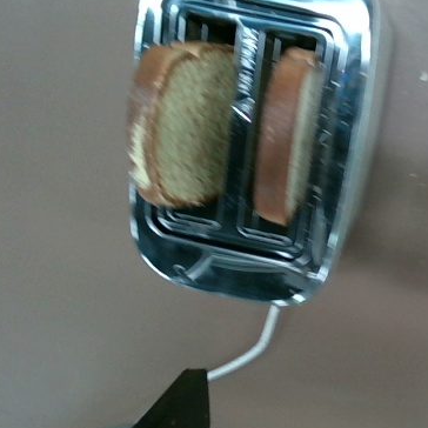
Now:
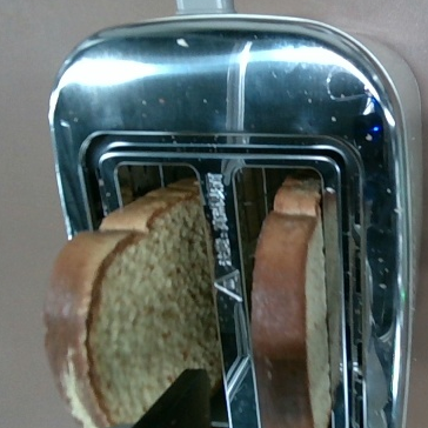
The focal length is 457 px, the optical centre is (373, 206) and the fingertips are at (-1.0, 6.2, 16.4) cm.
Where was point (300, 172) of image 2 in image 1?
[304, 44]
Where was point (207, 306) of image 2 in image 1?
[216, 133]
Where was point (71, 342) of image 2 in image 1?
[145, 103]
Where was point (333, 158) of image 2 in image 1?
[328, 35]
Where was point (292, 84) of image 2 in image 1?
out of view
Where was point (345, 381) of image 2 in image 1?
[304, 197]
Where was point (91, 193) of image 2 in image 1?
[161, 28]
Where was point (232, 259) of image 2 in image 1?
[250, 90]
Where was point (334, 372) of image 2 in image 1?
[301, 186]
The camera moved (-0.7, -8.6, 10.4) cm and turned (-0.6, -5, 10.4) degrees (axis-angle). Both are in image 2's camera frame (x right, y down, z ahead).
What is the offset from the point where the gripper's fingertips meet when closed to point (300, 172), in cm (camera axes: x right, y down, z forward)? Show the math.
Match in image 1: (304, 44)
Lens distortion: small
Without the rotation = (304, 44) rotated by (0.6, 5, -10.4) degrees = (316, 52)
Disparity in y = 52 - 172 = -120 px
Pixels from centre = 52 - 206 = -154 px
Depth = (focal length * move down - pixels from centre * move ahead) / disparity = (457 * (-8.6) - (-154) * 10.4) / (-120) = (-3930.2 - (-1601.6)) / (-120) = -2328.6 / (-120) = 19.4 cm
Right of the camera = (x - centre x) * depth / focal length = (300 - 373) * 19.4 / 457 = -3.1 cm
Down from the camera = (y - centre y) * depth / focal length = (172 - 206) * 19.4 / 457 = -1.4 cm
From the fingertips = (right, down, depth) - fingertips = (-3.1, -1.4, 19.4) - (-1.0, 6.2, 16.4) = (-2.1, -7.6, 3.0) cm
If I closed now, would that point be between the fingertips? no
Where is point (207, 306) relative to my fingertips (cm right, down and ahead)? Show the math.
Match in image 1: (216, 133)
Lens distortion: small
Without the rotation = (216, 133) rotated by (0.6, 5, -10.4) degrees = (248, 155)
Disparity in y = 155 - 306 = -151 px
Pixels from centre = 155 - 206 = -51 px
Depth = (focal length * move down - pixels from centre * move ahead) / disparity = (457 * (-8.6) - (-51) * 10.4) / (-151) = (-3930.2 - (-530.4)) / (-151) = -3399.8 / (-151) = 22.5 cm
Right of the camera = (x - centre x) * depth / focal length = (207 - 373) * 22.5 / 457 = -8.2 cm
Down from the camera = (y - centre y) * depth / focal length = (306 - 206) * 22.5 / 457 = 4.9 cm
From the fingertips = (right, down, depth) - fingertips = (-8.2, 4.9, 22.5) - (-1.0, 6.2, 16.4) = (-7.2, -1.3, 6.1) cm
If I closed now, would that point be between the fingertips? no
